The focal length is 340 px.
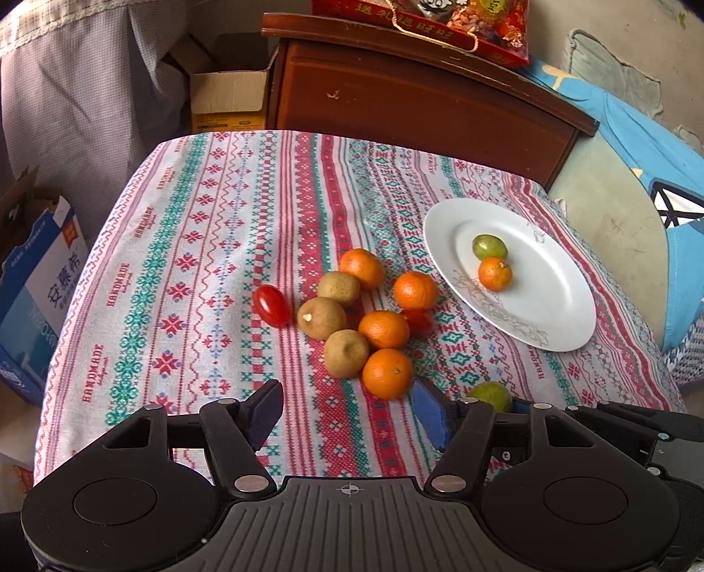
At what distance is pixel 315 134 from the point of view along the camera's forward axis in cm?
37.2

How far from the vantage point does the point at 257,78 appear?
0.436 metres

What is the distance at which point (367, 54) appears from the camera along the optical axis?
12.82 inches

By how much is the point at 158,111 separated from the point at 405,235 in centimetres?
42.8

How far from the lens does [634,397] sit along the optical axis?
0.742ft

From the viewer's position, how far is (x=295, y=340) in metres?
0.209

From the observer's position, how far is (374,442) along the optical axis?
0.173 m

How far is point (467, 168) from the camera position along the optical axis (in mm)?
435

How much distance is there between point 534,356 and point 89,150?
2.022 feet

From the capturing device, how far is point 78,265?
1.308 ft

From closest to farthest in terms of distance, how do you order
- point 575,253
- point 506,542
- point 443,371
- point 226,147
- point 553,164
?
point 506,542 → point 443,371 → point 226,147 → point 575,253 → point 553,164

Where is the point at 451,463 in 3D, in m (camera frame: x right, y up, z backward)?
(0.022, -0.039, -0.064)

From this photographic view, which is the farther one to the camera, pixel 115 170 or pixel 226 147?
pixel 115 170

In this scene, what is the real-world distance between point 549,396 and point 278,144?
37.1 centimetres

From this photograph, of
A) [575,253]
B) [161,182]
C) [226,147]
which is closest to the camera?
[161,182]

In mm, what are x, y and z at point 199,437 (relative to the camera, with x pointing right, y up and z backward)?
(-45, -44, -84)

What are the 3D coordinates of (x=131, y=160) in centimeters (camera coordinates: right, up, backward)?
(-33.5, 19.7, -40.7)

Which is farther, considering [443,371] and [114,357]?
[443,371]

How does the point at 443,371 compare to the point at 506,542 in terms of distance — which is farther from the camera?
the point at 443,371

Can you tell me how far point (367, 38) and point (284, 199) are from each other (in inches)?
8.25

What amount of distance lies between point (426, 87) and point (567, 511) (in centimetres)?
43.4

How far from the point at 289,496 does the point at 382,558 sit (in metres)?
0.021

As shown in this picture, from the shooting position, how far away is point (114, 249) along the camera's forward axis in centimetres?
21.8
